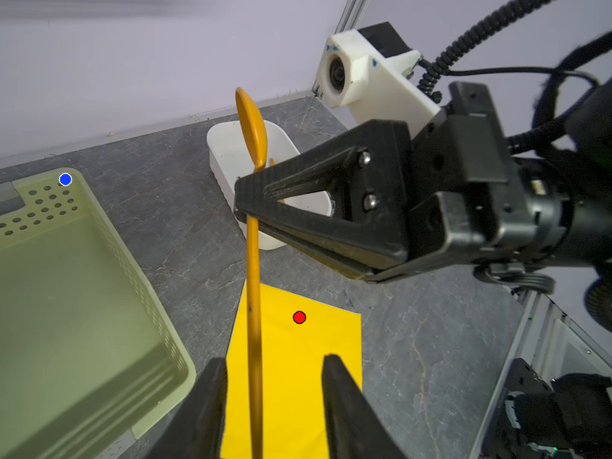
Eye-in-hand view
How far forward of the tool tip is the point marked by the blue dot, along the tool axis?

0.258 m

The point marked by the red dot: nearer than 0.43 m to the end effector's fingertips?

yes

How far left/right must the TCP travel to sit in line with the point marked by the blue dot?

0.255 m left

